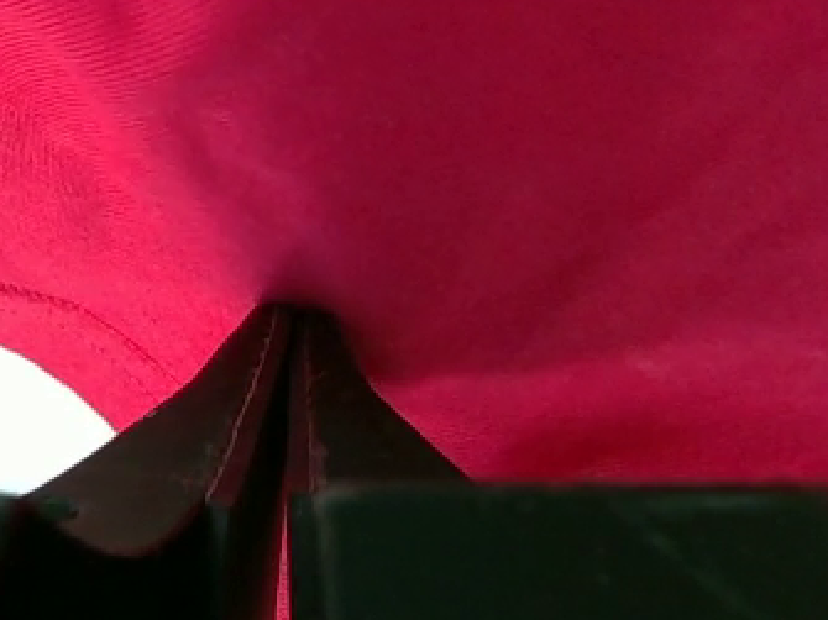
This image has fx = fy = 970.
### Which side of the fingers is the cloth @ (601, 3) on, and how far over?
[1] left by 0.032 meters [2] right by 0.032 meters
2

